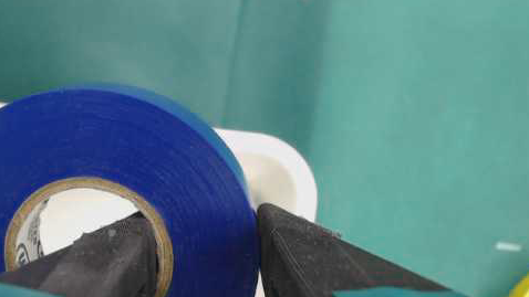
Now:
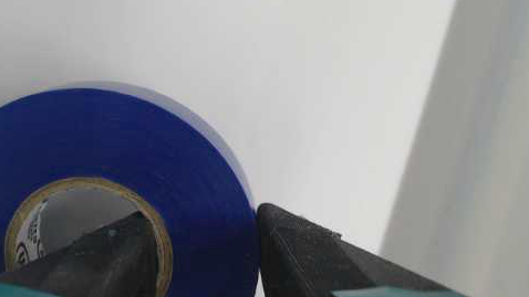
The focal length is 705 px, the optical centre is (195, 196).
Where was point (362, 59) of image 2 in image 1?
out of view
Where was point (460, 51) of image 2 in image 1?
out of view
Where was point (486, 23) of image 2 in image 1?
out of view
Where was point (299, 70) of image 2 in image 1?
out of view
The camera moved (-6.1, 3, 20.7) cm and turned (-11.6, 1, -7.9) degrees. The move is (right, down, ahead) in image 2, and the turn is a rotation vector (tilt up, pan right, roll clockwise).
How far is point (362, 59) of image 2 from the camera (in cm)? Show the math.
Match in image 1: out of view, so can't triangulate
Estimated depth ≈ 17.6 cm
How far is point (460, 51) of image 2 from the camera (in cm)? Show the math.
Match in image 1: out of view, so can't triangulate
Estimated depth ≈ 17.5 cm
